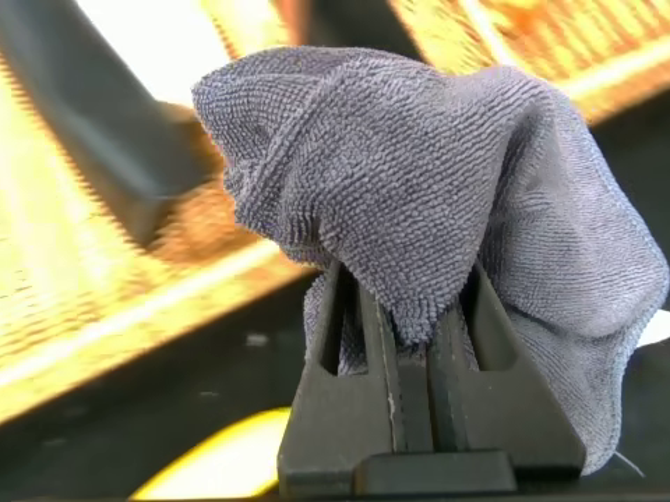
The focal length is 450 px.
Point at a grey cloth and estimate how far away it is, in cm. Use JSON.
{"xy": [411, 169], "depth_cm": 8.4}
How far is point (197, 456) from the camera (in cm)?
21.3
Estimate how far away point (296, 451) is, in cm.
6.8
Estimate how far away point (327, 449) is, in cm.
6.7
